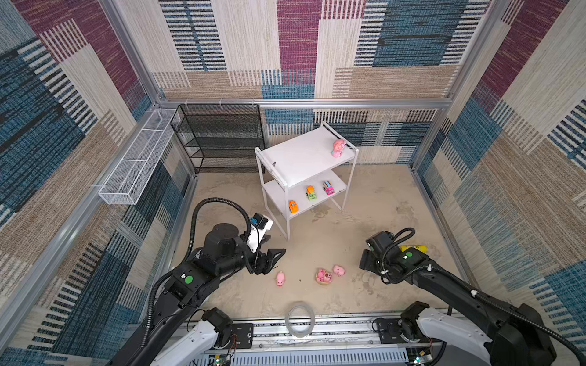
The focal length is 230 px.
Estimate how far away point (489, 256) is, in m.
0.798
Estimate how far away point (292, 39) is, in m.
0.788
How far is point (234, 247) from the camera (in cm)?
51.7
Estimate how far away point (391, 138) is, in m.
1.147
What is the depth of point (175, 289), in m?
0.457
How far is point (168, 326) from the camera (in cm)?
43.1
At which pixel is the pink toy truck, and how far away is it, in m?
(329, 190), 0.898 m
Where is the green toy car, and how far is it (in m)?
(310, 193), 0.882 m
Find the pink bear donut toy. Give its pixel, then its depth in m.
(323, 277), 0.837 m
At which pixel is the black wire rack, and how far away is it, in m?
(216, 137), 1.120 m
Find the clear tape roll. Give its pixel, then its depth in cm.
(308, 308), 77.5 cm
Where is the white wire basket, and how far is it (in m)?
(125, 184), 0.718 m
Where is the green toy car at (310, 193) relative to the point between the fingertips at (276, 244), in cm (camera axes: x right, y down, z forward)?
11.3, -14.6, 20.6
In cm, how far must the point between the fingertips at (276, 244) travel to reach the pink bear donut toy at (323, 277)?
27.4
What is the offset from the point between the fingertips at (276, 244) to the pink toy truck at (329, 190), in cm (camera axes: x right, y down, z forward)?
18.8, -15.5, 22.2
